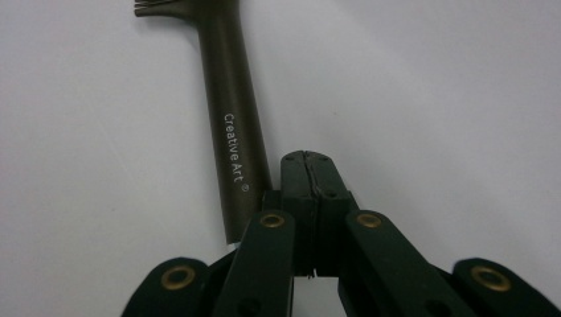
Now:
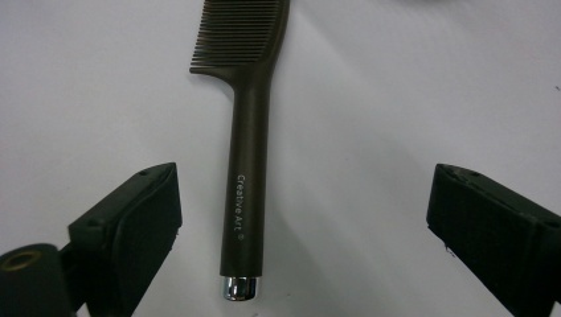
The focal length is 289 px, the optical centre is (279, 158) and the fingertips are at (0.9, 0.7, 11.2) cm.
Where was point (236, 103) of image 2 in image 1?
[202, 40]
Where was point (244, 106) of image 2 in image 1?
[213, 36]
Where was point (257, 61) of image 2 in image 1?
out of view
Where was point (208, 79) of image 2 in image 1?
[160, 23]
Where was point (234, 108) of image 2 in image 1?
[202, 48]
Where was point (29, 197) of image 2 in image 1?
out of view
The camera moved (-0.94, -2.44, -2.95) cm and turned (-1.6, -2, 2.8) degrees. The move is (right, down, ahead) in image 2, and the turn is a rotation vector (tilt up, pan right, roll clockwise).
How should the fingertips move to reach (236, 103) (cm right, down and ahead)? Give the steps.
In image 1: (202, 40)
Lens distortion: small
Corrected for the turn = (202, 40) rotated by (1.6, 2, -2.8) degrees = (206, 35)
Disparity in y = 35 - 103 = -68 px
Pixels from centre = 35 - 158 = -123 px
Depth = (focal length * move down - pixels from centre * move ahead) / disparity = (289 * (-2.44) - (-123) * (-2.95)) / (-68) = (-705.16 - 362.85) / (-68) = -1068.01 / (-68) = 15.7 cm
Right of the camera = (x - centre x) * depth / focal length = (236 - 279) * 15.7 / 289 = -2.3 cm
Down from the camera = (y - centre y) * depth / focal length = (103 - 158) * 15.7 / 289 = -3.0 cm
Offset = (right, down, depth) - fingertips = (-2.3, -3.0, 15.7) - (0.9, 0.7, 11.2) = (-3.2, -3.7, 4.5) cm
Between the fingers? no
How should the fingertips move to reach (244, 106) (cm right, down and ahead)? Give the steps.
In image 1: (213, 36)
Lens distortion: small
Corrected for the turn = (213, 36) rotated by (1.6, 2, -2.8) degrees = (217, 31)
Disparity in y = 31 - 106 = -75 px
Pixels from centre = 31 - 158 = -127 px
Depth = (focal length * move down - pixels from centre * move ahead) / disparity = (289 * (-2.44) - (-127) * (-2.95)) / (-75) = (-705.16 - 374.65) / (-75) = -1079.81 / (-75) = 14.4 cm
Right of the camera = (x - centre x) * depth / focal length = (244 - 279) * 14.4 / 289 = -1.7 cm
Down from the camera = (y - centre y) * depth / focal length = (106 - 158) * 14.4 / 289 = -2.6 cm
Offset = (right, down, depth) - fingertips = (-1.7, -2.6, 14.4) - (0.9, 0.7, 11.2) = (-2.6, -3.3, 3.2) cm
Between the fingers? no
